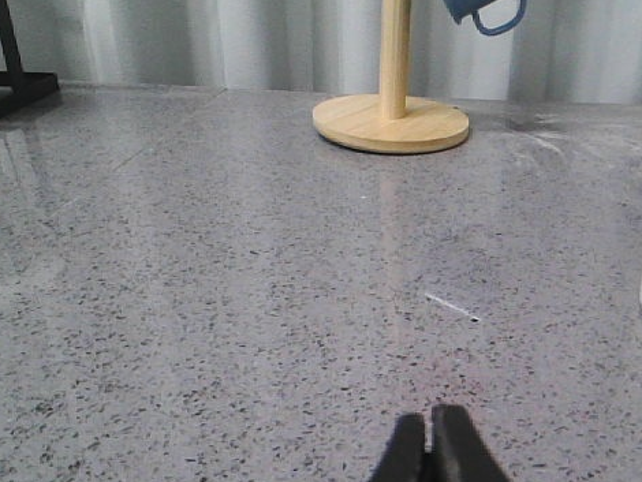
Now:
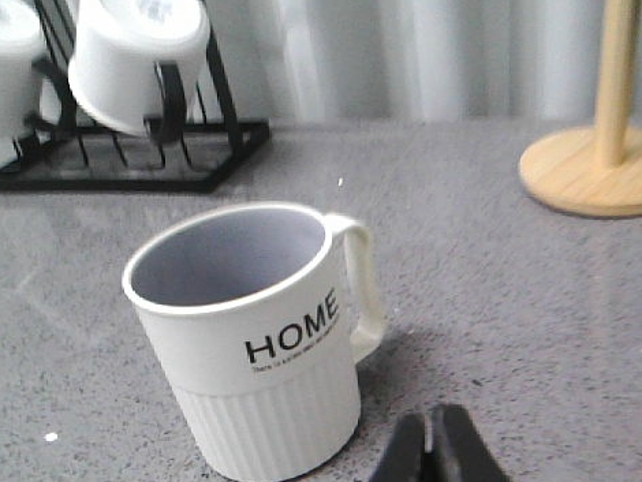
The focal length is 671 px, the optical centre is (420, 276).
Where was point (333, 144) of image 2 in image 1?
[129, 99]
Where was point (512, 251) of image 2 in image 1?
[300, 172]
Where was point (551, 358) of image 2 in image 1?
[325, 234]
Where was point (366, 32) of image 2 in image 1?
[169, 0]
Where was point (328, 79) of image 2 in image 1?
[127, 44]
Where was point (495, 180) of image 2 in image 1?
[290, 129]
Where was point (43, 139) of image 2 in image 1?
out of view
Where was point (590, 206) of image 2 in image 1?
[374, 141]
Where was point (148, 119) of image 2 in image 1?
out of view
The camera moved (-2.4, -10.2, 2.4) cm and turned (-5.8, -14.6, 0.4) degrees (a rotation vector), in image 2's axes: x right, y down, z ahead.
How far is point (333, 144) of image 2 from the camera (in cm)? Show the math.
Same point in image 1: (129, 99)
Lens distortion: small
Corrected for the turn = (129, 99) rotated by (5.8, 14.6, -0.4) degrees = (309, 41)
Shift in y = 41 - 144 = -103 px
Pixels from centre = 41 - 276 = -235 px
Depth = (focal length * move down - pixels from centre * move ahead) / shift = (671 * (-10.2) - (-235) * 2.4) / (-103) = (-6844.2 - (-564)) / (-103) = -6280.2 / (-103) = 61.0 cm
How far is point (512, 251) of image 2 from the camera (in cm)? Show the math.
Same point in image 1: (300, 172)
Lens distortion: small
Corrected for the turn = (300, 172) rotated by (5.8, 14.6, -0.4) degrees = (471, 103)
Shift in y = 103 - 251 = -148 px
Pixels from centre = 103 - 276 = -173 px
Depth = (focal length * move down - pixels from centre * move ahead) / shift = (671 * (-10.2) - (-173) * 2.4) / (-148) = (-6844.2 - (-415.2)) / (-148) = -6429 / (-148) = 43.4 cm
